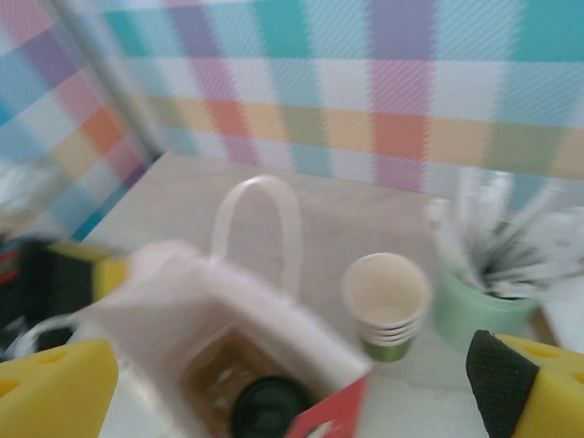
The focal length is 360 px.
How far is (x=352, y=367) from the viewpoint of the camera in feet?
0.852

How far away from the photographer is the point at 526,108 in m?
0.470

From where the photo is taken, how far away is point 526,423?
7.2 centimetres

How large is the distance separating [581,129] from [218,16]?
0.545 metres

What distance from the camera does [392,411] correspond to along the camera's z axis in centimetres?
44.7

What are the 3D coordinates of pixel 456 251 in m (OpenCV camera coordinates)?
(0.168, 0.031, 0.354)

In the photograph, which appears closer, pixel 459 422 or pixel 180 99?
pixel 459 422

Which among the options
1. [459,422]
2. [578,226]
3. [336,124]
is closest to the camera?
[578,226]

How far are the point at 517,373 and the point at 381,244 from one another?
1.787 feet

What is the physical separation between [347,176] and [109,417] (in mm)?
568

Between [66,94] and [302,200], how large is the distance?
54.4cm

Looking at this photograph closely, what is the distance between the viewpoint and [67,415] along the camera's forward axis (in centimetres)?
7.4

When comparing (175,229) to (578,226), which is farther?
(175,229)

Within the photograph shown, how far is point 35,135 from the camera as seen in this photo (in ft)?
2.320

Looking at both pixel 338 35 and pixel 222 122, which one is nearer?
pixel 338 35

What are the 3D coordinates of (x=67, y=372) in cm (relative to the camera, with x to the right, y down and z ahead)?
(-4.6, 3.1, 7.3)

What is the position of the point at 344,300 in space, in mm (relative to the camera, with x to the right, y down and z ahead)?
(88, 125, 558)

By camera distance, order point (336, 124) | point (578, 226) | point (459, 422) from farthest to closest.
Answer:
point (336, 124) → point (459, 422) → point (578, 226)

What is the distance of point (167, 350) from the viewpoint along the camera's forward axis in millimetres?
402

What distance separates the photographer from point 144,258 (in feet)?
1.081

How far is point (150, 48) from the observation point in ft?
2.266

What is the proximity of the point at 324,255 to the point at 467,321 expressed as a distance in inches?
10.32

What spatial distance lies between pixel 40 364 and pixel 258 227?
2.040 feet
